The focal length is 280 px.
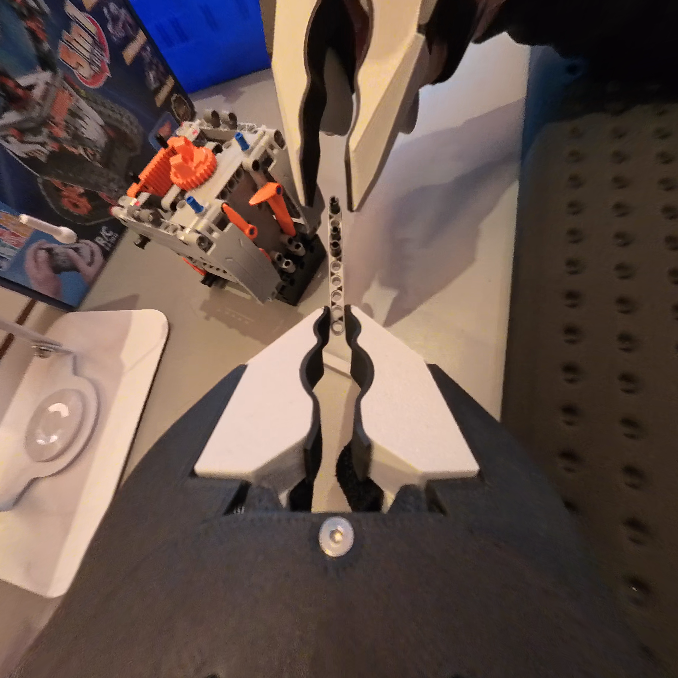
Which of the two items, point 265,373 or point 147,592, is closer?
point 147,592

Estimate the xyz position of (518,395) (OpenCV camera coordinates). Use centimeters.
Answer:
(9.9, 3.1, 15.8)

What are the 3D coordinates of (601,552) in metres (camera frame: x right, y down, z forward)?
(0.112, 0.091, 0.121)

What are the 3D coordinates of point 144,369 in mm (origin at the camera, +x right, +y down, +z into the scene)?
(-174, 27, 254)

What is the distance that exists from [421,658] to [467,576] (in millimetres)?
13

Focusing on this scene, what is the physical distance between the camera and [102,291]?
1.039 feet

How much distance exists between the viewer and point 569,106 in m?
0.210

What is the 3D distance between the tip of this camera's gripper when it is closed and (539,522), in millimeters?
116

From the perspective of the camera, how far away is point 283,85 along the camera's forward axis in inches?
5.25

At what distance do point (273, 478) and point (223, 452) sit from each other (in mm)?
13

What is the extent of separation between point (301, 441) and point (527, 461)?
0.053 m

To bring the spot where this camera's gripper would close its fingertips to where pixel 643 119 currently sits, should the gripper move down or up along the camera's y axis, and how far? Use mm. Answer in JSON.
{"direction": "up", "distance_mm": 130}

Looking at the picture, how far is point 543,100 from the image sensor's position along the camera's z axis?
0.221 metres

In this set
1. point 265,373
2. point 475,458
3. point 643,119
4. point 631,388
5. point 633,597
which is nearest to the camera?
point 475,458

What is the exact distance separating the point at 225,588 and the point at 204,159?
0.644 feet

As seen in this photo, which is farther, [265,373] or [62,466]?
[62,466]

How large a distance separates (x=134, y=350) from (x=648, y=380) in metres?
0.364

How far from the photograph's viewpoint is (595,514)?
12.6 cm

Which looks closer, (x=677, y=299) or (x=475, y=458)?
(x=475, y=458)

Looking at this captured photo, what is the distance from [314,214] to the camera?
0.209 meters

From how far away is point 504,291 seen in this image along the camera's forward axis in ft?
0.639

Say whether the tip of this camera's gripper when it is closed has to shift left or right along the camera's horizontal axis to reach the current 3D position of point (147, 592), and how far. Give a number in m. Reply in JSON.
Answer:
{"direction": "left", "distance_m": 0.029}

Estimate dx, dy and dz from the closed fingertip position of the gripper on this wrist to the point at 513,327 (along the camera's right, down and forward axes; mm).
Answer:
(108, 8, 25)

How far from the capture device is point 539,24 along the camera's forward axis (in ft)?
0.583

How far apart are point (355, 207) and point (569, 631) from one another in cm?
14.5

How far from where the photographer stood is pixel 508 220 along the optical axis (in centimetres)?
21.3

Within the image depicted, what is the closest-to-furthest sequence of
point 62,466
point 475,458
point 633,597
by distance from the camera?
point 475,458 → point 633,597 → point 62,466
